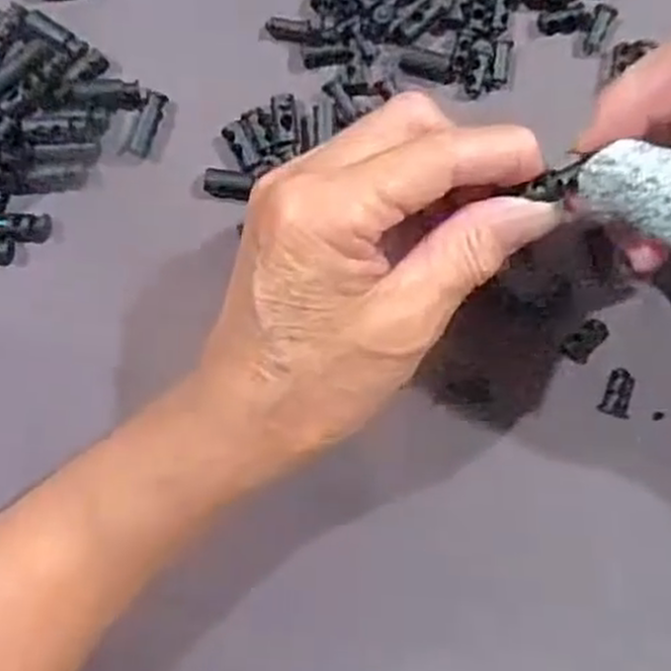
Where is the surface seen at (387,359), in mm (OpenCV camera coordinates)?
(14, 7, 224)

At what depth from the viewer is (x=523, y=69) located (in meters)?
0.299

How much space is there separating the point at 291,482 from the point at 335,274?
102 mm

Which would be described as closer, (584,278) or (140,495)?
(140,495)

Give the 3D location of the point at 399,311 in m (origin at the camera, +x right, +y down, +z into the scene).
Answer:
(0.018, -0.007, 0.223)

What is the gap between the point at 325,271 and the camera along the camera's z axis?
0.214 metres

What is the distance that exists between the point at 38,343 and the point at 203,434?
14.72 inches

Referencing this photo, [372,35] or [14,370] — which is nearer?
[372,35]

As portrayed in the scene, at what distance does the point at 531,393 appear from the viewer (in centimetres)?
29.6

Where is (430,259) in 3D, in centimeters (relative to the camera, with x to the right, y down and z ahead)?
(2.7, -2.2, 22.9)

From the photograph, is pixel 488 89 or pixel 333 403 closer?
pixel 333 403

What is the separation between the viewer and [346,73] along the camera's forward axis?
29.3cm

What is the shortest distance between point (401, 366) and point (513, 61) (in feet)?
0.457

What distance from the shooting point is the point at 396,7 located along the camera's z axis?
29.3 cm

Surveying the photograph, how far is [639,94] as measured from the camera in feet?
0.702

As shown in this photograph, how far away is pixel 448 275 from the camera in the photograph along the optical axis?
0.227m

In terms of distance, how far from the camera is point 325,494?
0.953 ft

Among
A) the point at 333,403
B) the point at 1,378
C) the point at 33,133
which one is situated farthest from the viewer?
the point at 1,378

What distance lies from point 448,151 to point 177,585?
0.176 m

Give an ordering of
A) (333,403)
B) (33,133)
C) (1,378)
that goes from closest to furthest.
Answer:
1. (333,403)
2. (33,133)
3. (1,378)

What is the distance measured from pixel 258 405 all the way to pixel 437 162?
3.29 inches

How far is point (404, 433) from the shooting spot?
29.3 centimetres

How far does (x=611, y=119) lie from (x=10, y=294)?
1.447ft
